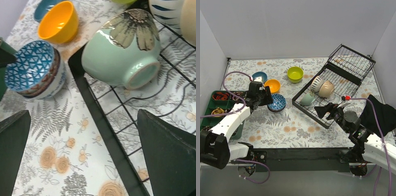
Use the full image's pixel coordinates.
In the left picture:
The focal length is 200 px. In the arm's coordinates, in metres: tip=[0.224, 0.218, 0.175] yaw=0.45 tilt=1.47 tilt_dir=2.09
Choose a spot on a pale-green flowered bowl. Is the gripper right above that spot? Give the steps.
Pale-green flowered bowl: at (120, 58)
Going straight down, the gripper lands at: (155, 158)
Gap right in the picture ≈ 0.009 m (measured parallel to the ground, though from here the point appears left of the landing spot)
Gap up in the picture ≈ 0.097 m
Picture right, in the arm's axes = (cos(yaw), sin(yaw)) = (cos(0.45), sin(0.45)) = (0.900, 0.435)
Picture up, in the arm's axes = (-sin(yaw), cos(yaw)) = (-0.435, 0.900)
Move = gap right × picture right + gap up × picture up = 0.009 × (0.900, 0.435) + 0.097 × (-0.435, 0.900) = (-0.034, 0.091) m
Goal = tip + move = (0.224, 0.218) + (-0.034, 0.091) = (0.190, 0.309) m
Length of the move = √((-0.034)² + 0.091²) = 0.097 m
Lined up (within 0.02 m)? 0.097 ≥ 0.02, so no
